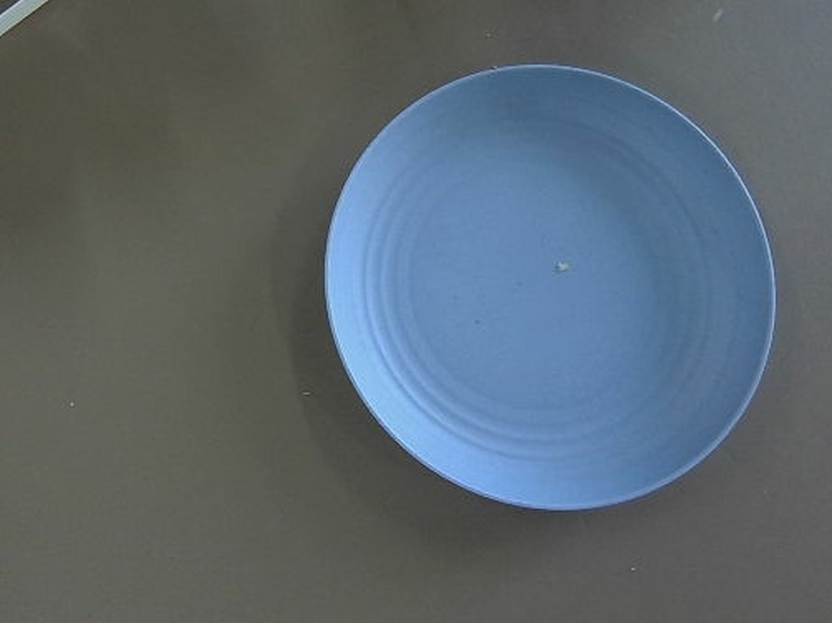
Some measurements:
| the plate at (551, 267) width, estimated | 22.5 cm |
